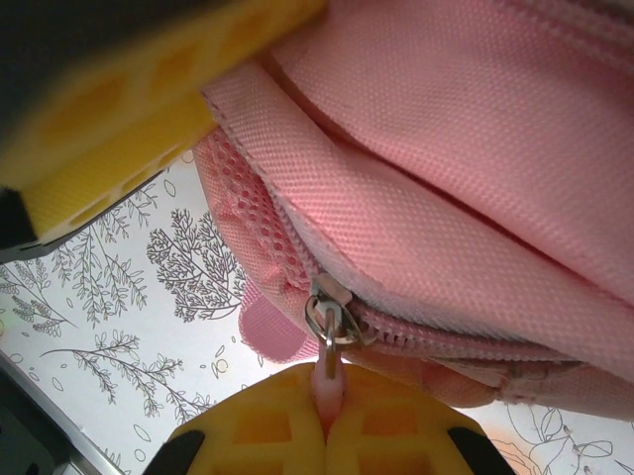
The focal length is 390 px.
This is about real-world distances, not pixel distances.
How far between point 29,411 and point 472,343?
0.763 feet

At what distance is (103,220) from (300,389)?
0.158 metres

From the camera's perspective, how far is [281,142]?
0.286ft

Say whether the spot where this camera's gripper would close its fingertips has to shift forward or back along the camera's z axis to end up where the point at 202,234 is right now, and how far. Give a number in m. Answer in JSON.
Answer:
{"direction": "forward", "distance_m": 0.082}

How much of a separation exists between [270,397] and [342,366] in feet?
0.053

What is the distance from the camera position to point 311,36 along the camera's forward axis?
0.090 meters

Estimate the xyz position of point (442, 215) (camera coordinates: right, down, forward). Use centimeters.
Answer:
(2.6, -0.5, 8.2)

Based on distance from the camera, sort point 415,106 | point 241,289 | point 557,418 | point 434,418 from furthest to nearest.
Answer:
point 241,289 > point 557,418 > point 415,106 > point 434,418

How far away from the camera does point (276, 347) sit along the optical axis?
0.164 meters

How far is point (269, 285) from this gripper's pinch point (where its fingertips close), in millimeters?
33

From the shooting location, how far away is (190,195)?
177 mm

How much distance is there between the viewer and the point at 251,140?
0.090 metres

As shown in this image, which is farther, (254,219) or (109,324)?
(109,324)

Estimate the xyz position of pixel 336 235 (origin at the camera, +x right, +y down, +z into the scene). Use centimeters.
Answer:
(0.4, 0.0, 8.6)

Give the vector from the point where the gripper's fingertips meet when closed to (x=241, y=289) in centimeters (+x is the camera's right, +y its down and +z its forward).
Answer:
(-3.6, -1.3, 7.8)

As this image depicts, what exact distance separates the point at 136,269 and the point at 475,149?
0.538 ft

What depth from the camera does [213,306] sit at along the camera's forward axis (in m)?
0.175

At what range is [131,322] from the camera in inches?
7.37

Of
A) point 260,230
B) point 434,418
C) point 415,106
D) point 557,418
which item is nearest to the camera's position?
point 434,418

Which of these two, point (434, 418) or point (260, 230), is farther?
point (260, 230)

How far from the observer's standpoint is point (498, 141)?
80 mm

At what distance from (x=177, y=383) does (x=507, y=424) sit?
14.2cm

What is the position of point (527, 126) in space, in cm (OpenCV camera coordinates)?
(4.3, -2.3, 8.0)

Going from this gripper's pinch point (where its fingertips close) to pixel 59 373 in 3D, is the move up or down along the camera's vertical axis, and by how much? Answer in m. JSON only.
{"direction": "down", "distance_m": 0.036}

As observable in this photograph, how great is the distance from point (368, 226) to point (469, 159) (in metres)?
0.025

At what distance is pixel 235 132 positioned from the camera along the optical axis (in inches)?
3.59
